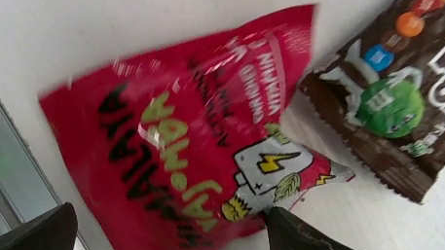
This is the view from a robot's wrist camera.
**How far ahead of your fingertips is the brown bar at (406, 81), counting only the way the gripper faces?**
2.3 cm.

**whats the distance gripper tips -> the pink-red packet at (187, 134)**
3.6 cm.

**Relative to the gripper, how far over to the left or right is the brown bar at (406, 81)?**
Right 8.0 cm.

